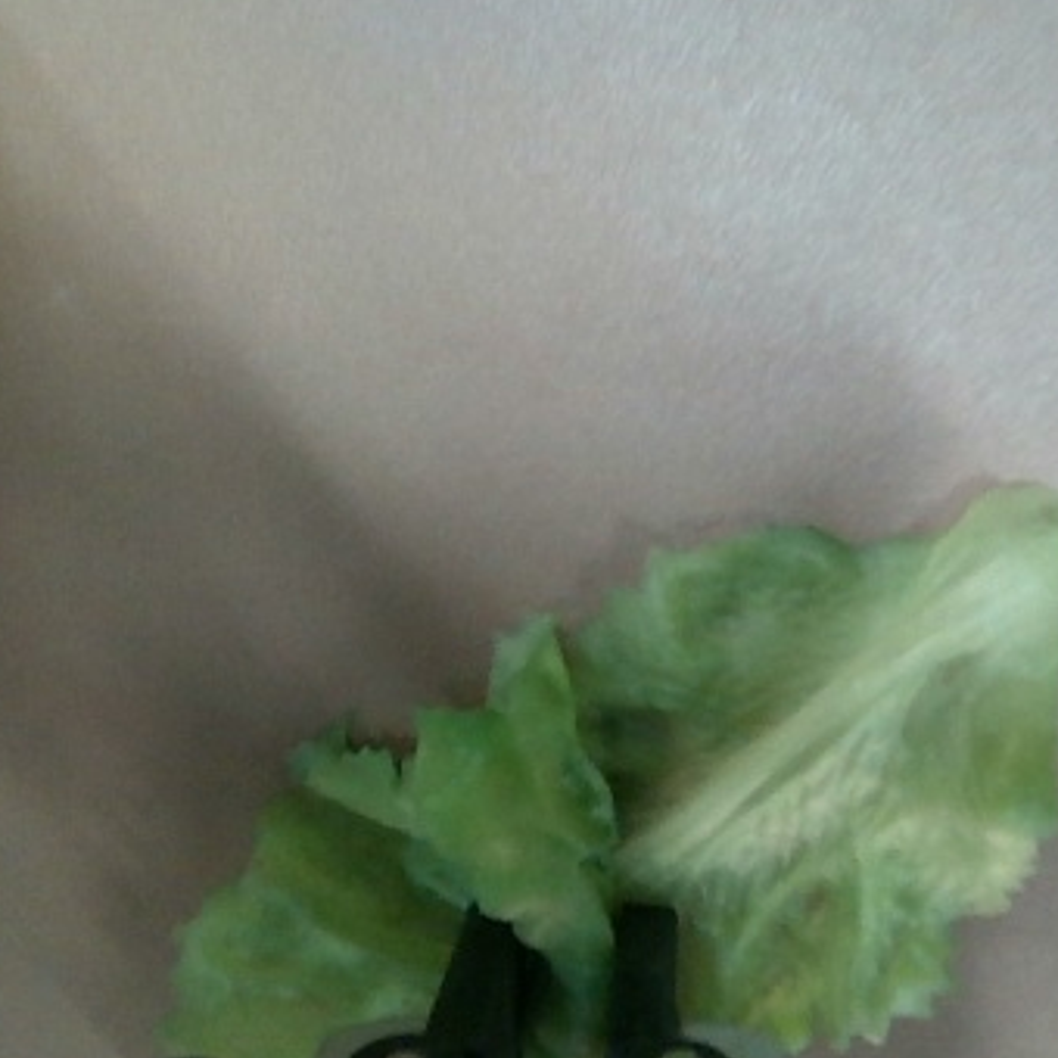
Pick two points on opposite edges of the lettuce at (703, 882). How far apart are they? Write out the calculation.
True size ≈ 6.7 cm
Endpoints: (507, 635), (830, 1042)
Apparent size = √((830 - 507)² + (1042 - 635)²) = 520 px
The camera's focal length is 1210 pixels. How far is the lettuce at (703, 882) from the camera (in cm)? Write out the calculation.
Distance from the camera = focal length × true size / apparent size = 1210 × 6.7 / 520 = 15.6 cm
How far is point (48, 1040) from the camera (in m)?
0.174
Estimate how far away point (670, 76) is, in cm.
14.9
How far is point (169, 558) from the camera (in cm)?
16.3
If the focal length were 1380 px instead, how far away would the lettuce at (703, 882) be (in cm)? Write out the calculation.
Distance from the camera = focal length × true size / apparent size = 1380 × 6.7 / 520 = 17.8 cm
